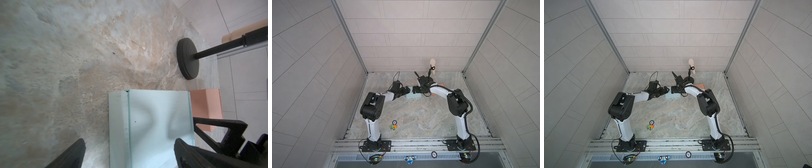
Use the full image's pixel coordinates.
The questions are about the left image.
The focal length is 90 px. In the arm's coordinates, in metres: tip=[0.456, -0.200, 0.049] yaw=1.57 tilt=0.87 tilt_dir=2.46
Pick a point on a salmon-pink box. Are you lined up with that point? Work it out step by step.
Salmon-pink box: pixel (206, 107)
Spot straight below the gripper: (128, 143)
Error right in the picture ≈ 0.246 m
Error up in the picture ≈ 0.030 m
Picture right, in the arm's axes = (cos(yaw), sin(yaw)) = (cos(1.57), sin(1.57)) = (0.001, 1.000)
Picture up, in the arm's axes = (-sin(yaw), cos(yaw)) = (-1.000, 0.001)
Move = error right * picture right + error up * picture up = 0.246 * (0.001, 1.000) + 0.030 * (-1.000, 0.001) = (-0.030, 0.246) m
New position = tip + move = (0.456, -0.200) + (-0.030, 0.246) = (0.426, 0.046) m
Length of the move = sqrt((-0.030)^2 + 0.246^2) = 0.248 m
Lined up (within 0.02 m)? 0.248 >= 0.02, so no
